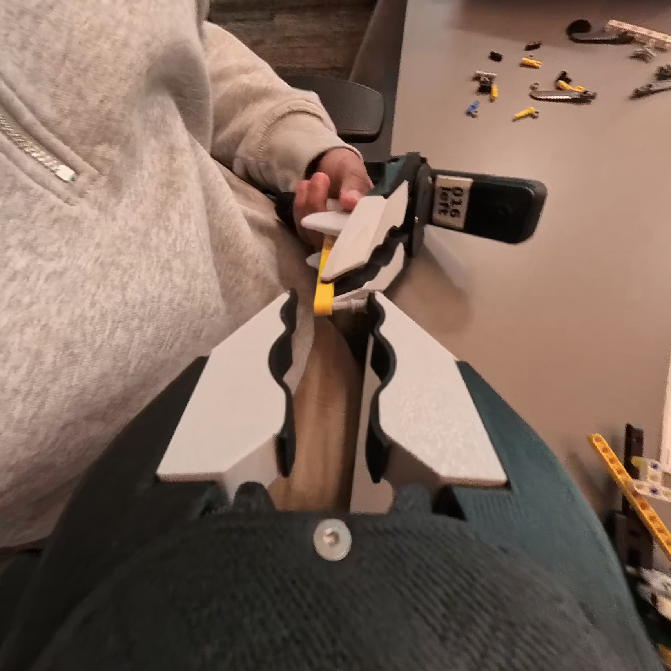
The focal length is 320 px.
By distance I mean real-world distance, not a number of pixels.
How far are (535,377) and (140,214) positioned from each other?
313 millimetres

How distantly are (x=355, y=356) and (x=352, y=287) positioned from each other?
0.472 feet

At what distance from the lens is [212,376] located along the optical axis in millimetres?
87

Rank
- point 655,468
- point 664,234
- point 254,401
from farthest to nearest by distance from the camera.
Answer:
point 664,234 → point 655,468 → point 254,401

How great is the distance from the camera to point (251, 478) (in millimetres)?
69

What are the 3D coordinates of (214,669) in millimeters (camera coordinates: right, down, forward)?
(-15, 40, 40)

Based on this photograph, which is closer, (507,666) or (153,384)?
(507,666)

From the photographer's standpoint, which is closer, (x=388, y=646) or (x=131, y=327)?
(x=388, y=646)

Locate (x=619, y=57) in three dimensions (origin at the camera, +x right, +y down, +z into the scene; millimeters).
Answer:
(319, -312, 341)

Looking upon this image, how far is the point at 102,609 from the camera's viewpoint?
0.044m

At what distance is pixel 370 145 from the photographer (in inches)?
14.69

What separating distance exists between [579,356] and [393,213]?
0.703ft

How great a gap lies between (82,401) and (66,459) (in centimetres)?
4.4

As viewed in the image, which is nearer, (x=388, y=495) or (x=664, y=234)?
(x=388, y=495)

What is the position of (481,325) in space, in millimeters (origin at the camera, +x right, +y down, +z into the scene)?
(134, -10, 290)

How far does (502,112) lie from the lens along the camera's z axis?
1.119 ft

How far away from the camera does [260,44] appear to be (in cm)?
138.6

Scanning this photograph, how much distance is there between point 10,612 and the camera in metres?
0.275

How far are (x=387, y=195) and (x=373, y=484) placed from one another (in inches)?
8.80

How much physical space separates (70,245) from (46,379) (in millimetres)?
55

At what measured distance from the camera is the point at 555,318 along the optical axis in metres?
0.285

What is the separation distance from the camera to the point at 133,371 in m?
0.153

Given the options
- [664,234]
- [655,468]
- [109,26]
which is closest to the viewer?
[109,26]
